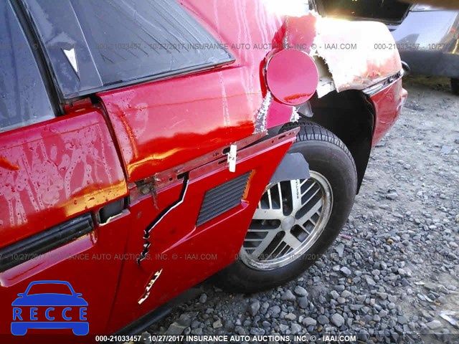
the alloy wheel seen at (287, 222) z-depth ... 179 centimeters
the rear wheel seen at (296, 215) actual length ... 58 centimeters
the alloy wheel seen at (287, 222) measured length ... 39 centimeters
approx. length of the black tire seen at (343, 201) ... 57 centimeters
